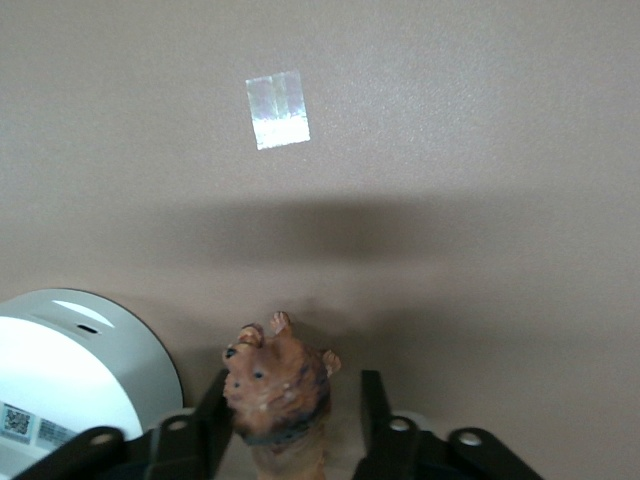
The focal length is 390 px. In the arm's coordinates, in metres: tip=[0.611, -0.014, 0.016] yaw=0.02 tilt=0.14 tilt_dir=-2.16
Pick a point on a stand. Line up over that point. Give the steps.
Stand: pixel (81, 370)
Going straight down, the gripper lands at: (298, 390)
Gap right in the image ≈ -0.088 m
Gap up in the image ≈ 0.014 m
Image right, in the arm's axes = (cos(yaw), sin(yaw)) = (cos(0.02), sin(0.02)) = (1.000, 0.020)
Image up, in the arm's axes = (-sin(yaw), cos(yaw)) = (-0.020, 1.000)
Move = gap right * image right + gap up * image up = -0.088 * (1.000, 0.020) + 0.014 * (-0.020, 1.000) = (-0.088, 0.012) m
Target = tip + move = (0.611, -0.014) + (-0.088, 0.012) = (0.523, -0.002) m
Length of the move = sqrt((-0.088)^2 + 0.012^2) = 0.089 m
Lined up before the move (within 0.02 m)? 0.089 >= 0.02, so no
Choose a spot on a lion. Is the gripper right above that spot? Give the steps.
Lion: pixel (277, 384)
Going straight down, the gripper lands at: (298, 390)
Gap right in the image ≈ 0.001 m
Gap up in the image ≈ 0.029 m
Image right, in the arm's axes = (cos(yaw), sin(yaw)) = (cos(0.02), sin(0.02)) = (1.000, 0.020)
Image up, in the arm's axes = (-sin(yaw), cos(yaw)) = (-0.020, 1.000)
Move = gap right * image right + gap up * image up = 0.001 * (1.000, 0.020) + 0.029 * (-0.020, 1.000) = (0.000, 0.029) m
Target = tip + move = (0.611, -0.014) + (0.000, 0.029) = (0.611, 0.015) m
Length of the move = sqrt(0.000^2 + 0.029^2) = 0.029 m
Lined up (within 0.02 m)? 0.029 >= 0.02, so no
